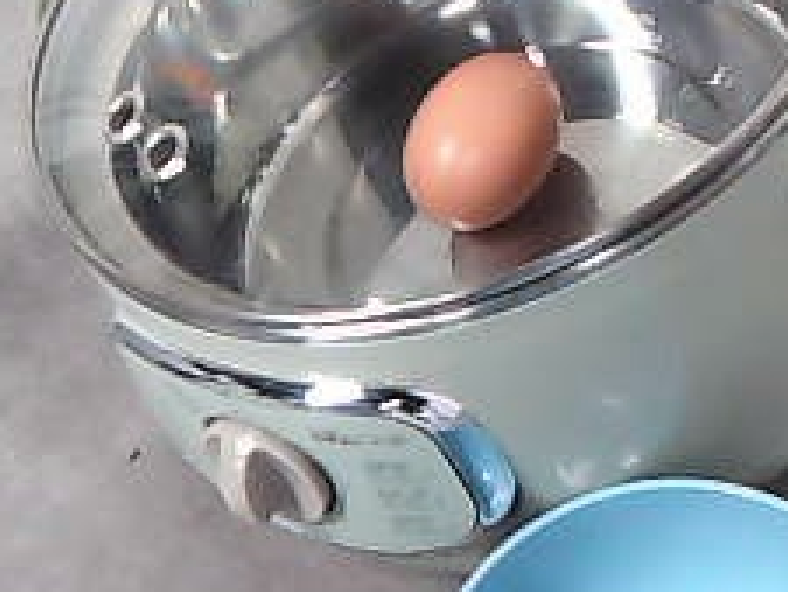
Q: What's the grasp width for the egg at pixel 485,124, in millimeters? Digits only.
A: 44
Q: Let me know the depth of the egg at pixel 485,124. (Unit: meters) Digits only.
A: 0.450
